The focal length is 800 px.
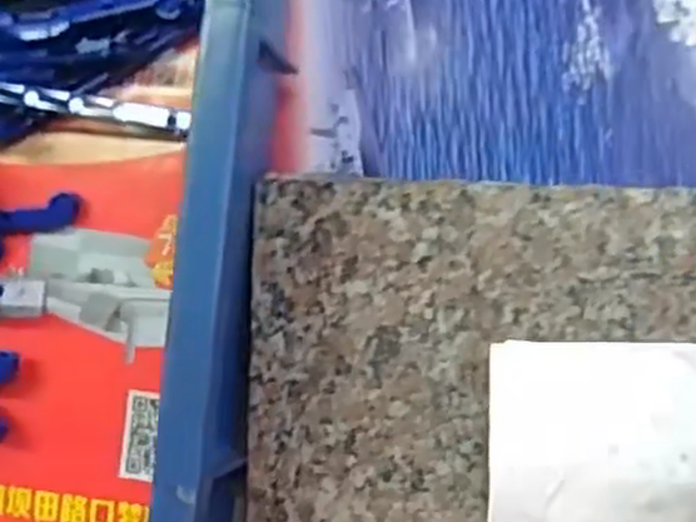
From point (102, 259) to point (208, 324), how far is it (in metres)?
0.103

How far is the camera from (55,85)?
352 millimetres

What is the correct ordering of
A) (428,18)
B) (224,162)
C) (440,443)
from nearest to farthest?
(224,162)
(440,443)
(428,18)

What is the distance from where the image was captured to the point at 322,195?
310 millimetres

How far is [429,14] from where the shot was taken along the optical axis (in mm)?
328

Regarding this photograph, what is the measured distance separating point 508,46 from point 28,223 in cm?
19.9

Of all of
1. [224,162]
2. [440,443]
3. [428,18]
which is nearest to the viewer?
[224,162]

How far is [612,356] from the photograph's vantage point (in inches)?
10.79

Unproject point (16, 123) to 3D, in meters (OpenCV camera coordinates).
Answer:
(-0.120, -0.051, 0.356)

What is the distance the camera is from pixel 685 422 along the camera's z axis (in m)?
0.265

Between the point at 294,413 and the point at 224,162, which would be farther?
the point at 294,413

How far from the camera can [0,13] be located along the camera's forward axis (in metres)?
0.357

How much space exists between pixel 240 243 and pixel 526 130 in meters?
0.115

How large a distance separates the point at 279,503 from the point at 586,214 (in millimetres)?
156

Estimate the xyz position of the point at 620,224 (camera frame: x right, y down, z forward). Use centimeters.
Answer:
(9.7, -1.4, 27.8)

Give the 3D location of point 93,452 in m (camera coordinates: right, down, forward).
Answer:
(-0.099, 0.079, 0.359)

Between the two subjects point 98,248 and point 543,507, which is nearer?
point 543,507

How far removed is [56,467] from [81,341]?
0.053 meters

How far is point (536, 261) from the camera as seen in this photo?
28.6 cm

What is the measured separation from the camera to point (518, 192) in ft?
0.947

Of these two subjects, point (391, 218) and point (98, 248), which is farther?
point (98, 248)

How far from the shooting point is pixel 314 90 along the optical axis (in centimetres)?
33.6

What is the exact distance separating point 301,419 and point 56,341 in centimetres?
10.9
